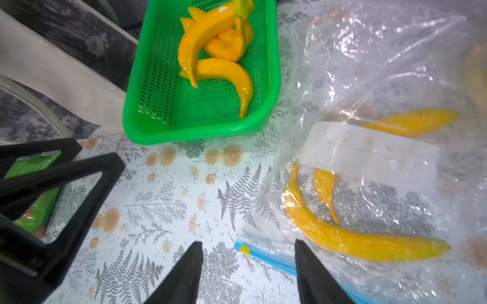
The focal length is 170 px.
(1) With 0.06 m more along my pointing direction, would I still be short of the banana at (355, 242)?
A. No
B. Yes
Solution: B. Yes
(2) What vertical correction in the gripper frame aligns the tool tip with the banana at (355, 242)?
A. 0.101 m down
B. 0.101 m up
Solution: A. 0.101 m down
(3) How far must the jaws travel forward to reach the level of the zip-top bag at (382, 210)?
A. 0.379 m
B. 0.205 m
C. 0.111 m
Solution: C. 0.111 m
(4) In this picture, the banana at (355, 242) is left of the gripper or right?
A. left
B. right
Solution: B. right
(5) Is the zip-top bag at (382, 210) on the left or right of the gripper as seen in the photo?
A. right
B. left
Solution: A. right
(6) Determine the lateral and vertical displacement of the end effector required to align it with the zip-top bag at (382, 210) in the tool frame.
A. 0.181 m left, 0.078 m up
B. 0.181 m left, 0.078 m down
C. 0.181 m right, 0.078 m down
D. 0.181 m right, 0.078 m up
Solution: C. 0.181 m right, 0.078 m down
